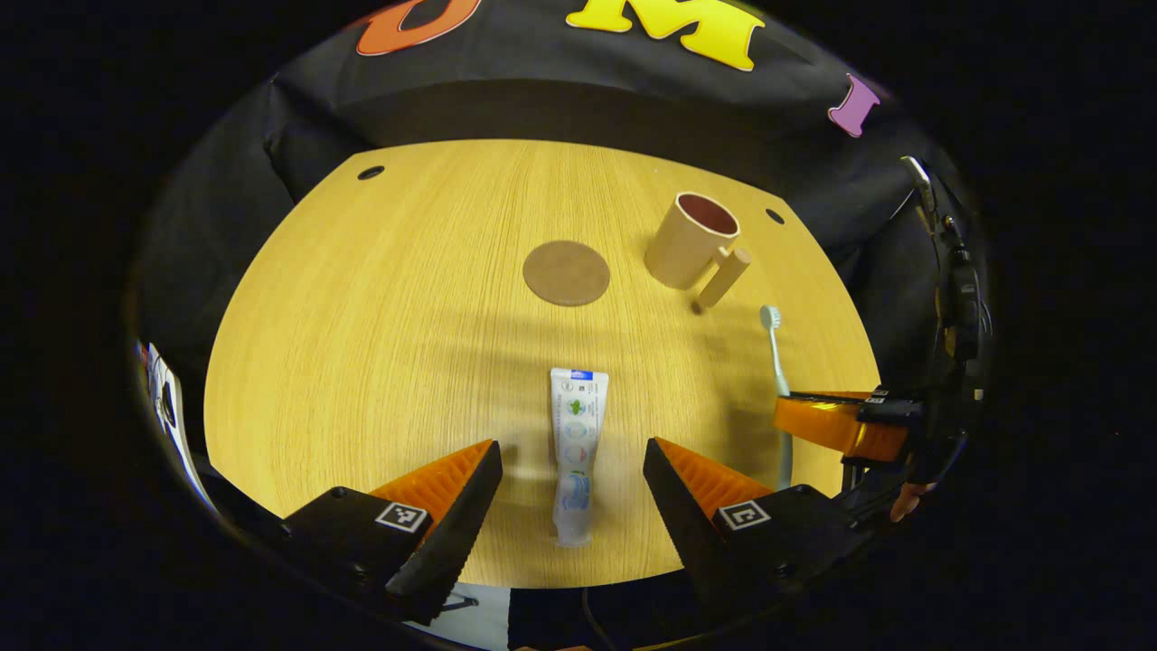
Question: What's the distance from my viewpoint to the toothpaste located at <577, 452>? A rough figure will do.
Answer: 0.20 meters

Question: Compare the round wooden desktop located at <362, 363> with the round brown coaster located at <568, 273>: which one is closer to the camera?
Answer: the round wooden desktop

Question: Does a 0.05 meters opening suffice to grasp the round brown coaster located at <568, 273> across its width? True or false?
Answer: false

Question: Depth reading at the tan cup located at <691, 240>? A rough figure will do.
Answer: 0.25 meters

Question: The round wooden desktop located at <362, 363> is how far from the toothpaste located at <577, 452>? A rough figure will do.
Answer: 0.21 meters

